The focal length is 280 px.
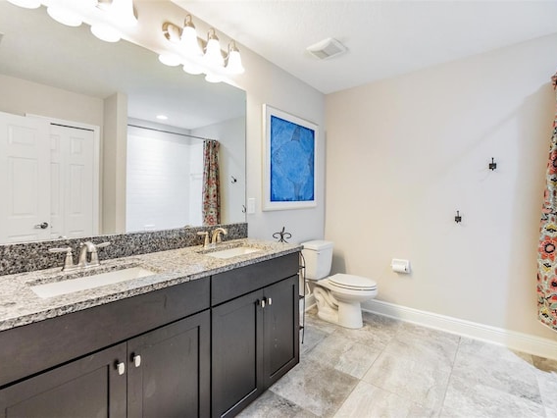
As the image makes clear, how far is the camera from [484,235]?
2.33m

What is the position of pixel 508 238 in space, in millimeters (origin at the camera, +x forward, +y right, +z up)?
(2239, 1809, -236)

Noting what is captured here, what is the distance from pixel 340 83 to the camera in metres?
2.88

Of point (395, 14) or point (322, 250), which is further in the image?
point (322, 250)

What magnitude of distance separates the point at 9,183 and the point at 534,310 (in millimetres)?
3338

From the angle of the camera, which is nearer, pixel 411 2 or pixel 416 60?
pixel 411 2

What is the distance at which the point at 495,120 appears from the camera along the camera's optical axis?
7.46ft

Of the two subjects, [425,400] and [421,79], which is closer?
[425,400]

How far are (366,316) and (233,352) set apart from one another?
5.89 ft

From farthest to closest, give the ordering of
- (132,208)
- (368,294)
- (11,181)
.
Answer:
1. (368,294)
2. (132,208)
3. (11,181)

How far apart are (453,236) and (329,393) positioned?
5.57ft

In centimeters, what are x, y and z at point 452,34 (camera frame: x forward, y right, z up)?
(207, 127, 127)

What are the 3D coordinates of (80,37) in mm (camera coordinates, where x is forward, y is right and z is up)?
(1359, -977, 845)

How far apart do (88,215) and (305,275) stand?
186 cm

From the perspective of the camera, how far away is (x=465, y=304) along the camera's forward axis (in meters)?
2.43

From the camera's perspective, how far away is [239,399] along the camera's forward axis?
1466mm

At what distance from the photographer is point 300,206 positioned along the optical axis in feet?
9.16

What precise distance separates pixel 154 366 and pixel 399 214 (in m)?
2.40

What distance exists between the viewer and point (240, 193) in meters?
2.21

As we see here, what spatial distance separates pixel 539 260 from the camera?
6.54ft

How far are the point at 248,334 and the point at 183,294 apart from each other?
1.66ft

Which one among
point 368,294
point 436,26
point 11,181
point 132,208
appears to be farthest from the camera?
point 368,294

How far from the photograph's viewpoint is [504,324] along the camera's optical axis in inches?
88.8
